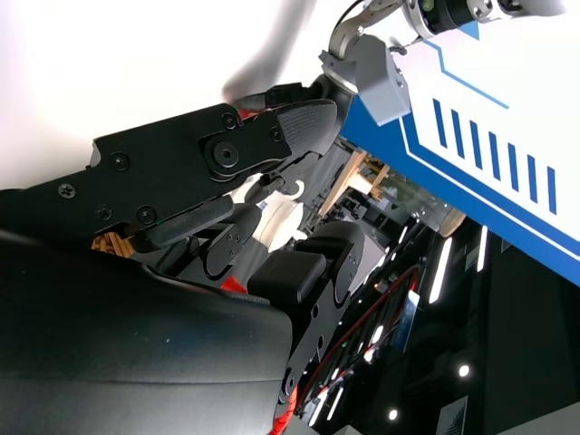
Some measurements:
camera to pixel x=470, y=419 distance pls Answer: 3051 mm from the camera.
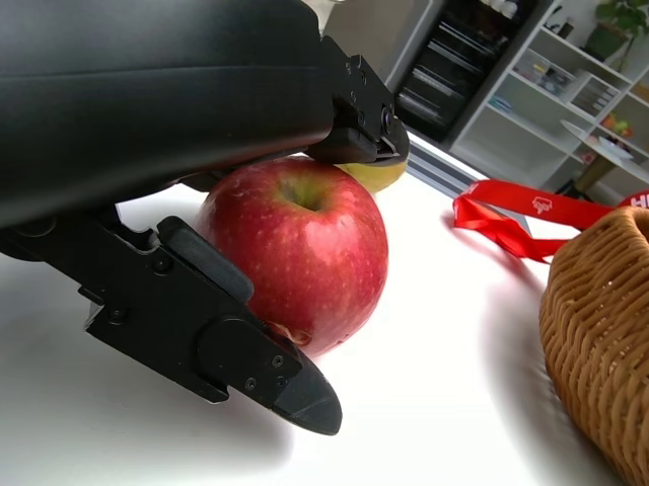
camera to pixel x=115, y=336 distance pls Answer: 88 mm from the camera.
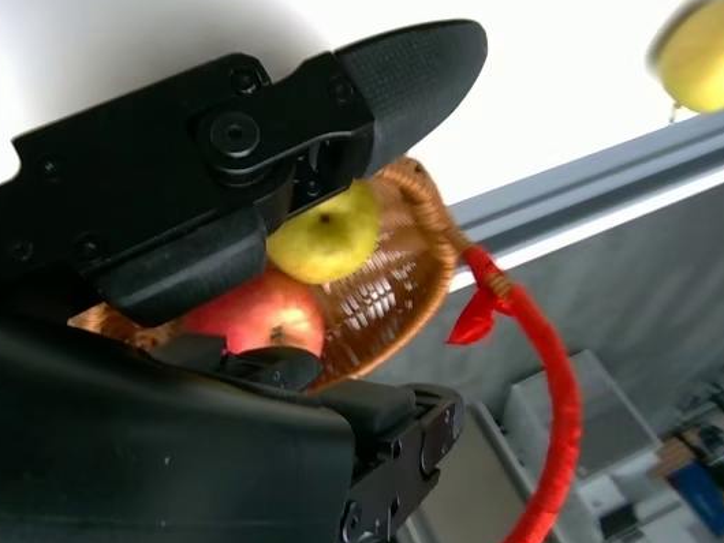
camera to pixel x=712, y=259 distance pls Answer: 2174 mm from the camera.
